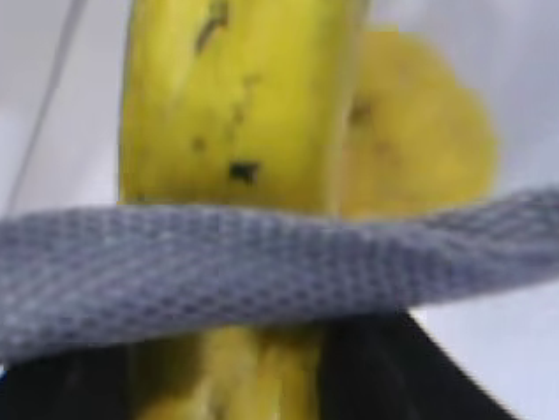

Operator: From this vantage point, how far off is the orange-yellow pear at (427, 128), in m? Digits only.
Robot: 0.249
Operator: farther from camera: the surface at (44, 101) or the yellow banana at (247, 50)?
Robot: surface at (44, 101)
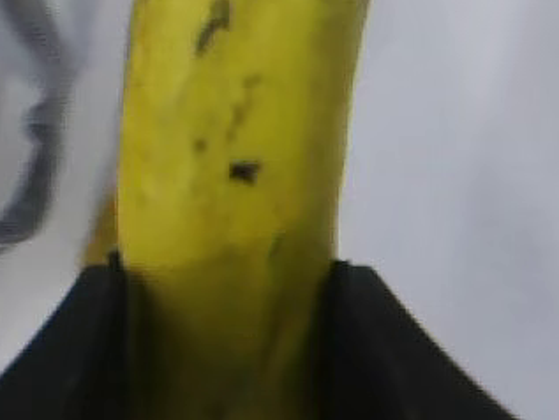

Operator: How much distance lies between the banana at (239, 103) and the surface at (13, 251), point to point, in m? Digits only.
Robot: 0.286
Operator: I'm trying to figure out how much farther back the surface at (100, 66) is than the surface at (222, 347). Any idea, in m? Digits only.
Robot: 0.258
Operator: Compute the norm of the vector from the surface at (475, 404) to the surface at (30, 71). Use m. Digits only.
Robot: 0.306
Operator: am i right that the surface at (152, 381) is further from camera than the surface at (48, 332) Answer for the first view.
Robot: Yes.
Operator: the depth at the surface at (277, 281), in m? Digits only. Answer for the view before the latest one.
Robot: 0.092
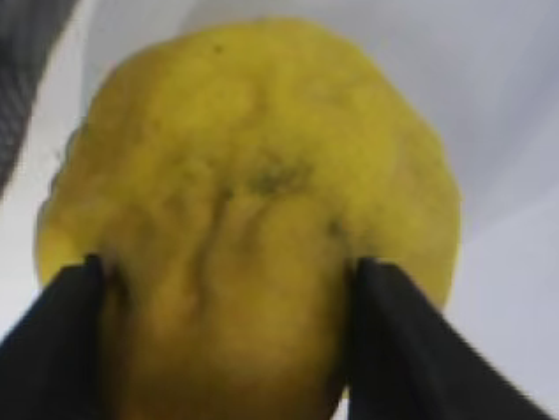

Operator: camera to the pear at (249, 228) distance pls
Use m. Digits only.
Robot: 0.112
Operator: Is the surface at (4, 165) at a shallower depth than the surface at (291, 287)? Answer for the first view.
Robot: No.
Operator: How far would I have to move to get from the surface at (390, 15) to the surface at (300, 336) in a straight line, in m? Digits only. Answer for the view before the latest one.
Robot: 0.275
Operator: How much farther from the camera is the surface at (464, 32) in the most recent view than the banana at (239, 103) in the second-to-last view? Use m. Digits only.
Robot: 0.084
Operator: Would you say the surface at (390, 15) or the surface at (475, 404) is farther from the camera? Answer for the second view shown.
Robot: surface at (390, 15)
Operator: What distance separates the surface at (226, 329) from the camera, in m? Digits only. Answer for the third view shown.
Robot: 0.105
